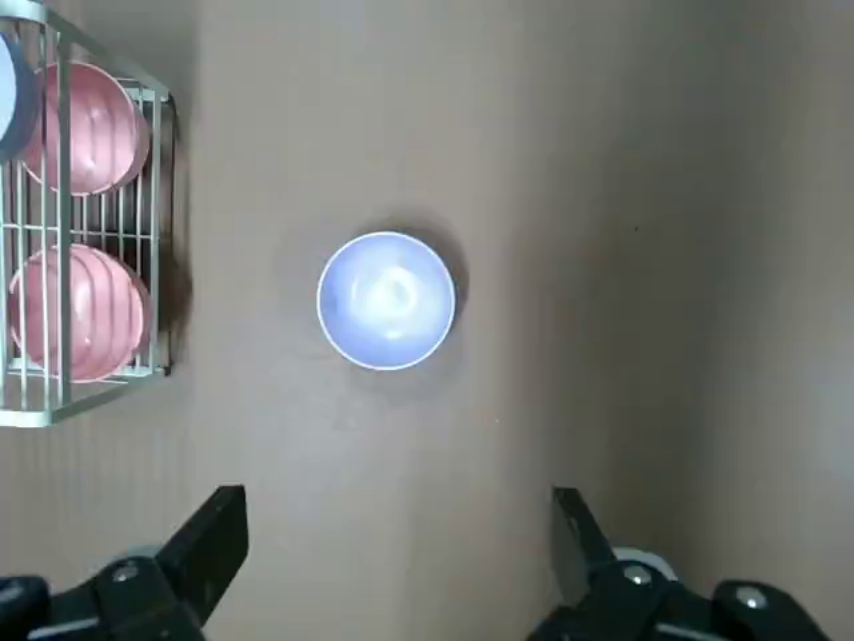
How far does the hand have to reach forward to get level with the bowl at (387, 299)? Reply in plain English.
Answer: Something like 40.0 cm.
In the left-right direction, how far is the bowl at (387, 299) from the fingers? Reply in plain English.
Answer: It comes to 4.3 cm left.
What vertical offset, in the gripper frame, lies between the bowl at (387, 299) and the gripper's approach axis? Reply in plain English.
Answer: Around 3.0 cm up, I think.
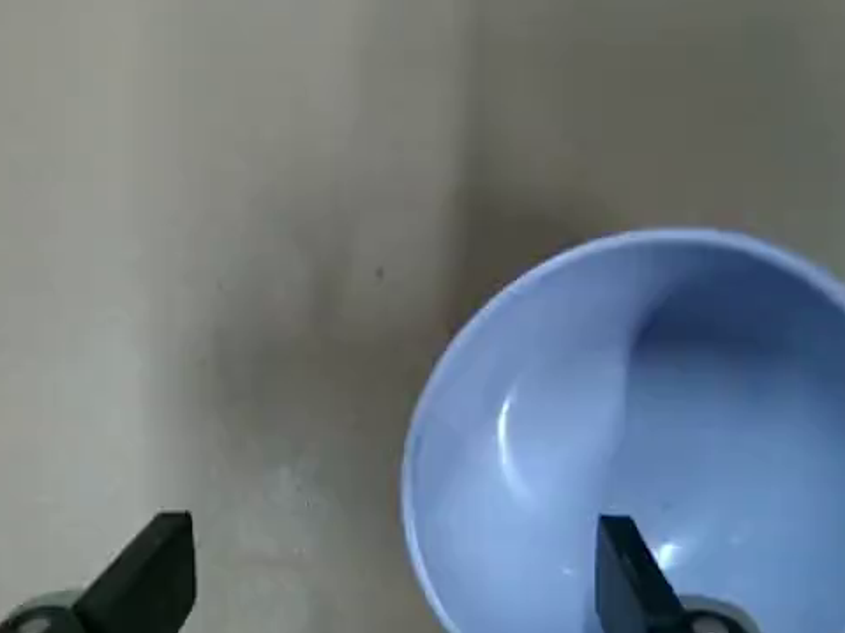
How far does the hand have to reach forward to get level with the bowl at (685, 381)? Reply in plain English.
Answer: Something like 6.0 cm.
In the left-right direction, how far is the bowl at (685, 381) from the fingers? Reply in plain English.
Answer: It comes to 8.5 cm right.
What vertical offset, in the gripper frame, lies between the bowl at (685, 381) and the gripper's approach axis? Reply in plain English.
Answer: Around 1.9 cm up, I think.
